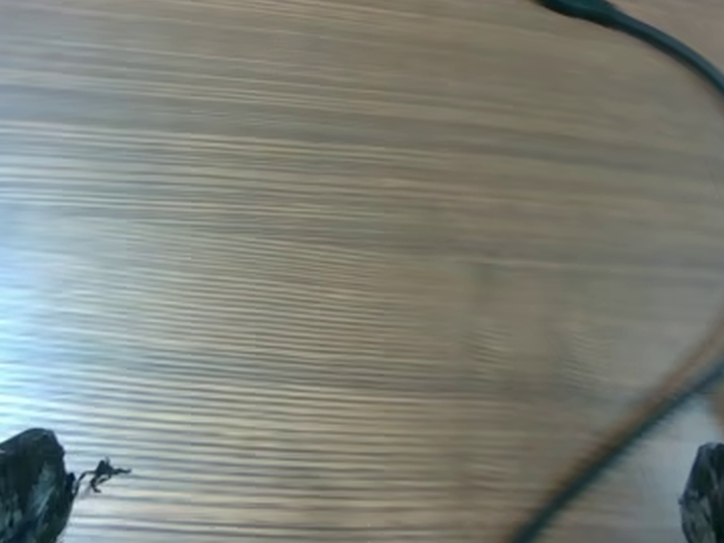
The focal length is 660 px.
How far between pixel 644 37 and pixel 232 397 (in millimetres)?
247

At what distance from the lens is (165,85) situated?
25.1 centimetres

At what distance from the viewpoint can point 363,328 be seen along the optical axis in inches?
9.31

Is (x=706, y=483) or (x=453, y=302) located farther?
(x=453, y=302)

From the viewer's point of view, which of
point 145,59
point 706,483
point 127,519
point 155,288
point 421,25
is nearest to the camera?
point 706,483

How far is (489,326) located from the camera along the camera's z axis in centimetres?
24.5

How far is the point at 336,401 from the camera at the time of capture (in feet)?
0.747

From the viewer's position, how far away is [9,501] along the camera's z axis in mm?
84

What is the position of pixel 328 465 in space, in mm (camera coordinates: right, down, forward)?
(-11, 65, 221)

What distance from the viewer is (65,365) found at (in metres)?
0.216

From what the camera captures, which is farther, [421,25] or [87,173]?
[421,25]

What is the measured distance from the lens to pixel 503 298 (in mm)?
249

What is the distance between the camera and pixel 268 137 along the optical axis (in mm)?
252

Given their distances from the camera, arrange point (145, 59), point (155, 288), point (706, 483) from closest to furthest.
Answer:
1. point (706, 483)
2. point (155, 288)
3. point (145, 59)

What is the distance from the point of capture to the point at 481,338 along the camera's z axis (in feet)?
0.797

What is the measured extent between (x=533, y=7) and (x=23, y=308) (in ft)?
0.803

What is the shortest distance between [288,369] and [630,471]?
13.0 centimetres

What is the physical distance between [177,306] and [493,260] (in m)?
0.118

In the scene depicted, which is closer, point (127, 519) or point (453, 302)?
point (127, 519)

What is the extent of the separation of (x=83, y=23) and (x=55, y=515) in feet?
0.703

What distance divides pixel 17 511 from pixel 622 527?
0.209m

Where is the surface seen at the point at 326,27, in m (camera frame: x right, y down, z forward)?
(-0.015, -0.103, 0.270)

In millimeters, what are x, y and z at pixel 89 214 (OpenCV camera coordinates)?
(-96, -20, 232)
